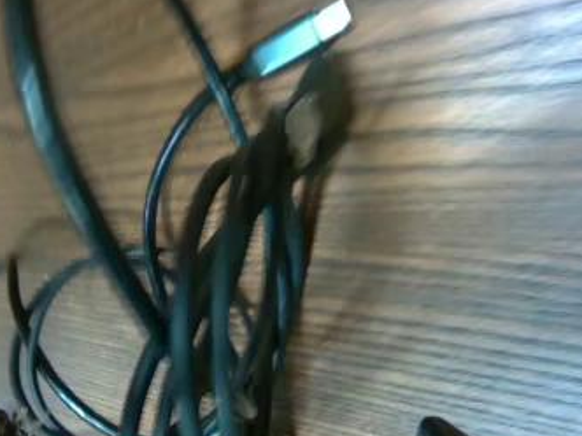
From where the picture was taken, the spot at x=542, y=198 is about 142 mm away.
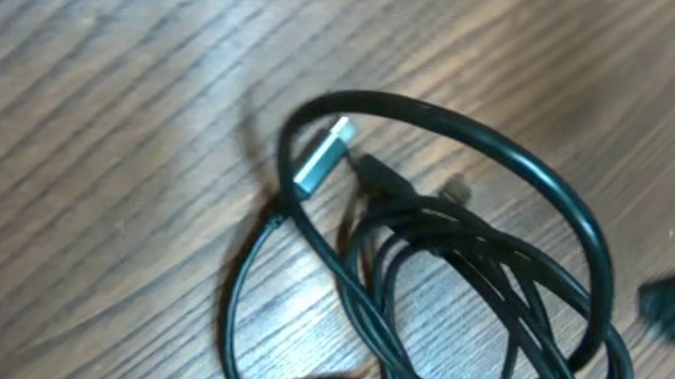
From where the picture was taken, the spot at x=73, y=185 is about 171 mm away.
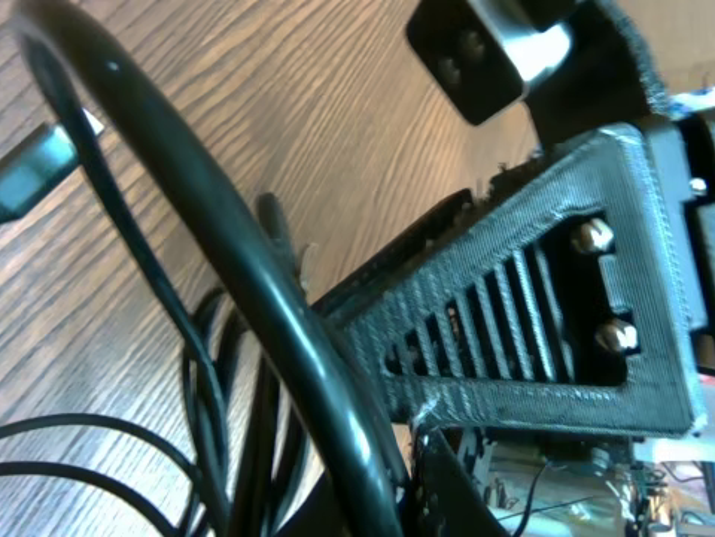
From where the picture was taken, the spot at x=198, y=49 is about 280 mm away.
